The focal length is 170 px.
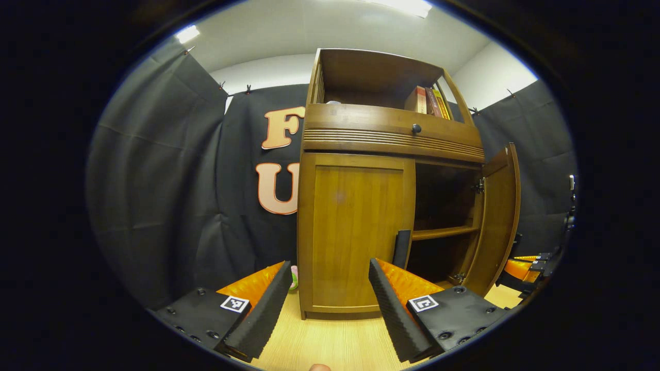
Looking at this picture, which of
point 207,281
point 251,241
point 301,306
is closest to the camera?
point 301,306

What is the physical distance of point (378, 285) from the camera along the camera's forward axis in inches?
4.24

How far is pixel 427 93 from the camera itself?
0.512 m

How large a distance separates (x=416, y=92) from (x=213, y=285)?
152.7 centimetres

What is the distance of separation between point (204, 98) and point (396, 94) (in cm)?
112.6

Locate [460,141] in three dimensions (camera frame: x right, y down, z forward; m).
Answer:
(0.388, -0.157, 0.357)

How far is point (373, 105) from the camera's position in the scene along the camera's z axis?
756 mm

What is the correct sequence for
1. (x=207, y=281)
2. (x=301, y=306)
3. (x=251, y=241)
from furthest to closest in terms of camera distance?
(x=251, y=241)
(x=207, y=281)
(x=301, y=306)

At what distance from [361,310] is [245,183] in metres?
0.937

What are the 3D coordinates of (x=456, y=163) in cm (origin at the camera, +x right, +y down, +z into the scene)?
(36.0, -8.0, 36.3)

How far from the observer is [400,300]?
72mm

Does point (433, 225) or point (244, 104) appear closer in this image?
point (433, 225)

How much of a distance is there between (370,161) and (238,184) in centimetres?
83.1

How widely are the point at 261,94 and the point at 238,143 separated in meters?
0.485

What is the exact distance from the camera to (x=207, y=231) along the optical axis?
0.669m

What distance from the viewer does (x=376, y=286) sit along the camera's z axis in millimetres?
112

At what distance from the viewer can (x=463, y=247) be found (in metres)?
0.410

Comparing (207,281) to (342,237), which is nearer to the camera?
(342,237)

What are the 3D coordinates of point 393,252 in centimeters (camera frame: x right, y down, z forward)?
(15.5, 17.9, 35.2)

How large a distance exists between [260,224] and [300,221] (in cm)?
68.2

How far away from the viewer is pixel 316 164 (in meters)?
0.362

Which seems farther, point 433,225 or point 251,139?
point 251,139

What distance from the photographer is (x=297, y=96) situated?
95.0cm
